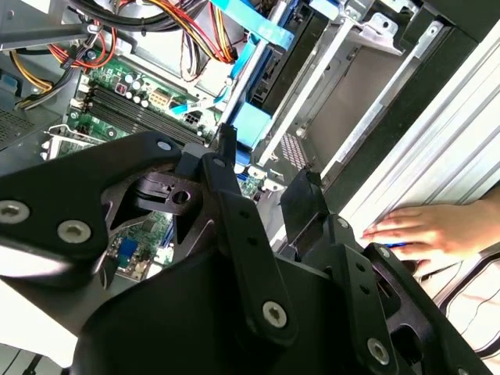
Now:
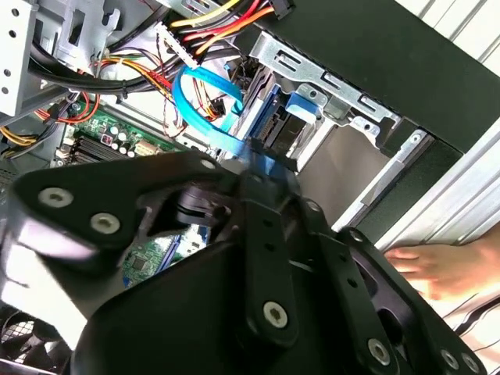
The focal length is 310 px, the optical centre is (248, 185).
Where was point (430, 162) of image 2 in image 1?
[447, 53]
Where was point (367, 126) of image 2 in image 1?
[386, 24]
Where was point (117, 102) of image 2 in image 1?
[132, 52]
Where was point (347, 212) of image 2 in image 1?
[366, 115]
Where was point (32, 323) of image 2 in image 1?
hidden
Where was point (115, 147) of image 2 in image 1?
[129, 96]
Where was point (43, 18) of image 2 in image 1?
out of view
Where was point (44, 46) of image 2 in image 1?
out of view
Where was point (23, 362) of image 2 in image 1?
hidden
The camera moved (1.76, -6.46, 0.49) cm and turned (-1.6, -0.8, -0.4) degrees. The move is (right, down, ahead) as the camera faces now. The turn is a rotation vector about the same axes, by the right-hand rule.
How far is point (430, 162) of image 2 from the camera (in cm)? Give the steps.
Match in image 1: (447, 53)
Lens distortion: small
Corrected for the turn = (447, 53) rotated by (1.6, 0.8, 0.4) degrees = (457, 43)
Parallax in y = 43 - 162 = -119 px
Pixels from centre = 43 - 185 = -142 px
Depth = (focal length * move down - pixels from centre * move ahead) / parallax = (310 * (-6.46) - (-142) * 0.49) / (-119) = (-2002.6 - (-69.58)) / (-119) = -1933.02 / (-119) = 16.2 cm
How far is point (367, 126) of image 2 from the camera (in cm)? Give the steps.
Match in image 1: (386, 24)
Lens distortion: small
Corrected for the turn = (386, 24) rotated by (1.6, 0.8, 0.4) degrees = (395, 13)
Parallax in y = 13 - 126 = -113 px
Pixels from centre = 13 - 185 = -172 px
Depth = (focal length * move down - pixels from centre * move ahead) / parallax = (310 * (-6.46) - (-172) * 0.49) / (-113) = (-2002.6 - (-84.28)) / (-113) = -1918.32 / (-113) = 17.0 cm
